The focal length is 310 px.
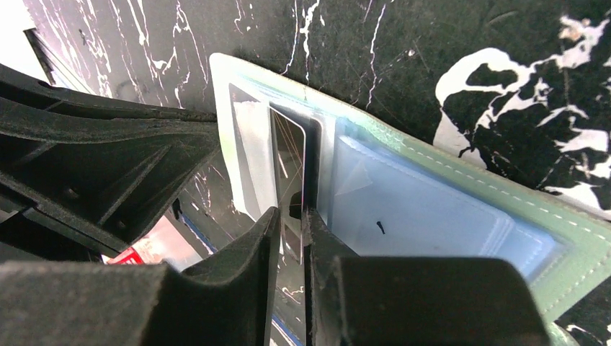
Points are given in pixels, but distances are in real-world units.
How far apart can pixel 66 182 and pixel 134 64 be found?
0.15 meters

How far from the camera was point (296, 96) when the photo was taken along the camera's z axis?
0.400 feet

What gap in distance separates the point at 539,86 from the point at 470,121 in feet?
0.06

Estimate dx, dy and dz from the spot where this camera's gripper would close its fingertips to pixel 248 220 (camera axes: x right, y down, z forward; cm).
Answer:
(-3.3, 1.5, 7.7)

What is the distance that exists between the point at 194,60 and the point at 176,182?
0.07m

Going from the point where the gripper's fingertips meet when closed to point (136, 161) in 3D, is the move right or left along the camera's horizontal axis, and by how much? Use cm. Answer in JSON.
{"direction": "left", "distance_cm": 7.2}

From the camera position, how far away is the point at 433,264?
0.03m

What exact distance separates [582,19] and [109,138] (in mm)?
151

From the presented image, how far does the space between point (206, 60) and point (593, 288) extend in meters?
0.18

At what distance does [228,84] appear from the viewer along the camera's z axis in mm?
145

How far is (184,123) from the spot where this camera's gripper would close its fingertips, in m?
0.07

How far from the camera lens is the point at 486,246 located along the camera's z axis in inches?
3.53

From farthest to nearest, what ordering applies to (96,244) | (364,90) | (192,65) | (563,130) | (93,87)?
(93,87) > (192,65) > (96,244) > (364,90) > (563,130)

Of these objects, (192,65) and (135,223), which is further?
(192,65)

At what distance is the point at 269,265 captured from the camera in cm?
10.8

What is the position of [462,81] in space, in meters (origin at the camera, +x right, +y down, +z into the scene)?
(0.041, -0.025, 0.081)

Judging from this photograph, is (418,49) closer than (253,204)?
Yes

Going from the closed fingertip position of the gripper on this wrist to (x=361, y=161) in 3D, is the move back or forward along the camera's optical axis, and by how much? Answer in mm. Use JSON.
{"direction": "back", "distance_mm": 40}

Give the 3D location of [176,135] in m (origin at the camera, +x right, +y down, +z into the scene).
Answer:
(-0.064, -0.020, 0.155)

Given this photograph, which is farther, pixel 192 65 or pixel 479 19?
pixel 192 65

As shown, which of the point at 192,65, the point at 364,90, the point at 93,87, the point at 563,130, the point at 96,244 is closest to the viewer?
the point at 563,130

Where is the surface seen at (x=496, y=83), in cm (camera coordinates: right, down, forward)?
(4.7, -2.3, 7.6)

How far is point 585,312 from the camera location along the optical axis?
0.285ft

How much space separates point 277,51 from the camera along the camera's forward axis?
0.407ft

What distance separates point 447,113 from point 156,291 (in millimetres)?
84

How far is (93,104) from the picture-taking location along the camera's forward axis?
5.46 inches

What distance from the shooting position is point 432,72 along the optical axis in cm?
8.6
